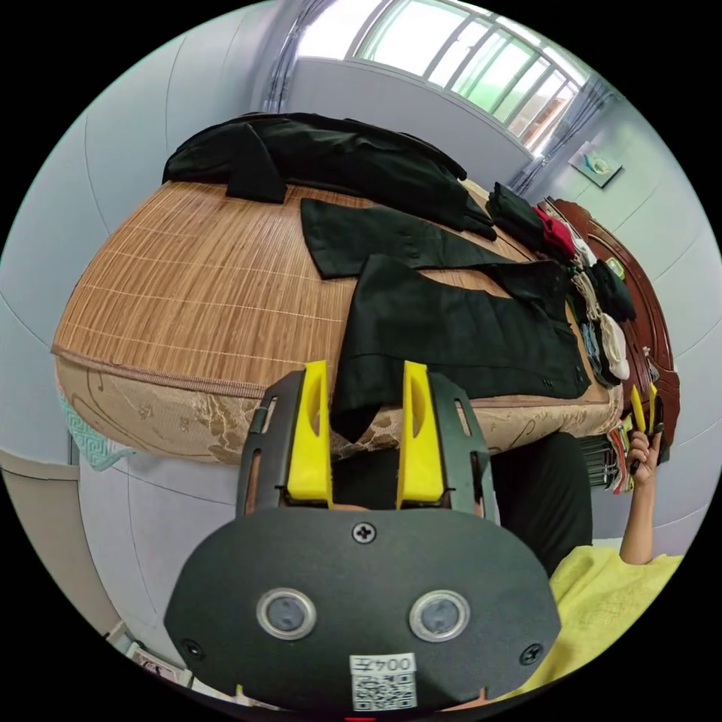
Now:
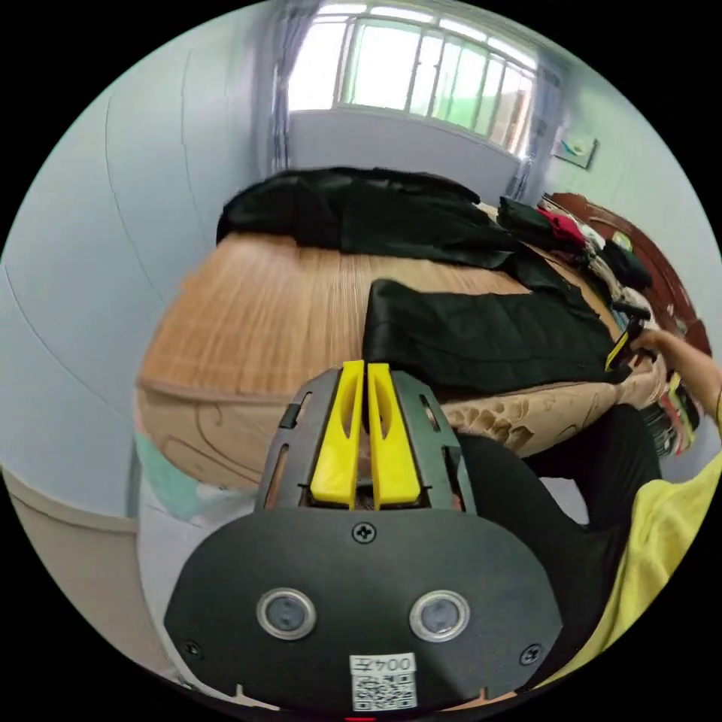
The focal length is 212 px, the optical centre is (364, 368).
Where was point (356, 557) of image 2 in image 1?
on the gripper
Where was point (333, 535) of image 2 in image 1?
on the gripper
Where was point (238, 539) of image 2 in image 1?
on the gripper
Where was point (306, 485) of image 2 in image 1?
on the gripper
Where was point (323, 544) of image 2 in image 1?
on the gripper
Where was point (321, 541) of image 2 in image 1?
on the gripper
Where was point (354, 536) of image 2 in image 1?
on the gripper
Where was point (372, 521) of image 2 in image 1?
on the gripper
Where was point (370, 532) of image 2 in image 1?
on the gripper
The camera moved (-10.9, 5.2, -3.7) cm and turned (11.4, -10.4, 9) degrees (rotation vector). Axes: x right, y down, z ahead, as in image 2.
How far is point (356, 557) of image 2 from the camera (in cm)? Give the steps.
In image 1: it moves with the camera, so can't triangulate
Depth by eye ≈ 4.0 cm
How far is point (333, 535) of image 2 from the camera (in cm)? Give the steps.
In image 1: it moves with the camera, so can't triangulate
Depth by eye ≈ 4.4 cm
